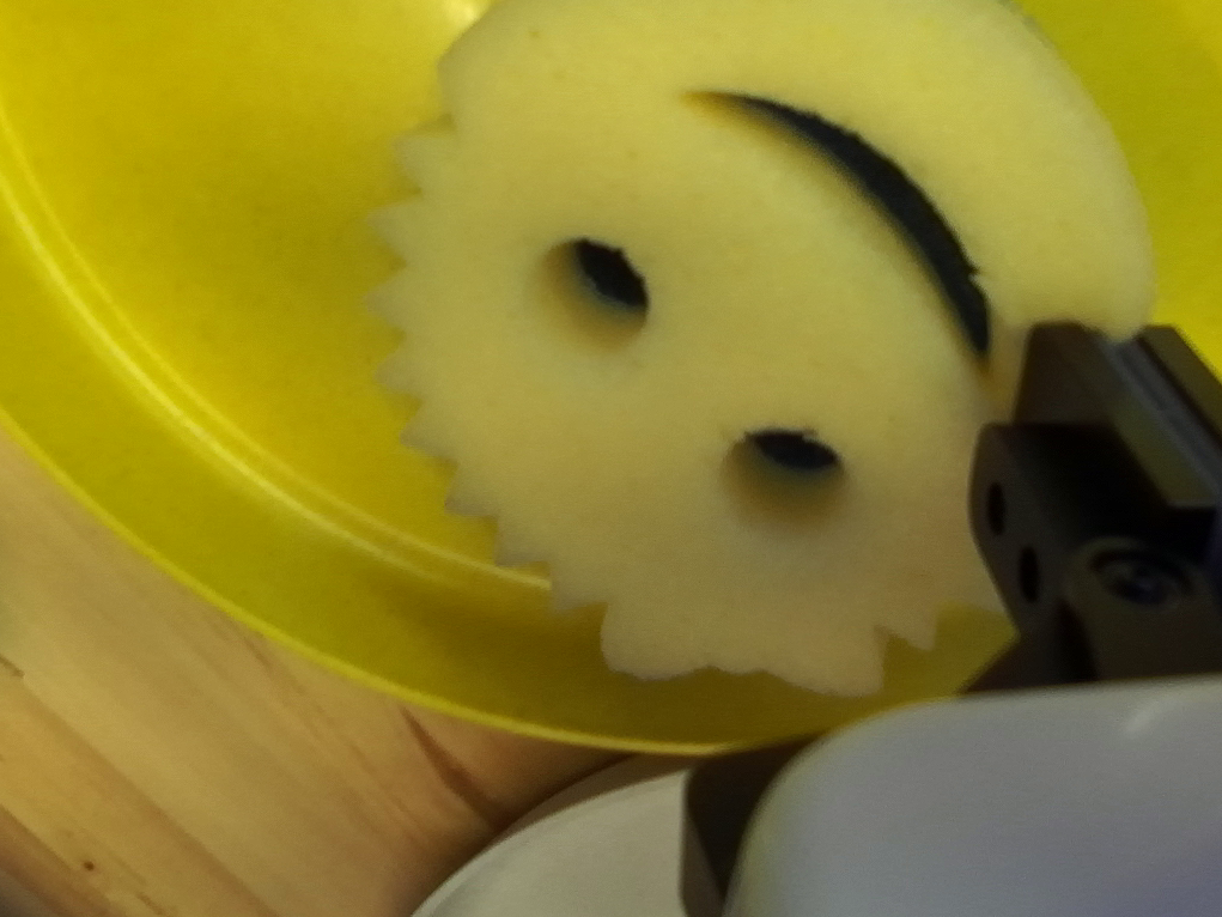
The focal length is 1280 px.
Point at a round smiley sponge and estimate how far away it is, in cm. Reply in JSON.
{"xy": [770, 174], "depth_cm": 14.7}
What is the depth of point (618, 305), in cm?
17.4
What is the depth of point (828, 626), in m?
0.18
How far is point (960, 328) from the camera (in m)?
0.15
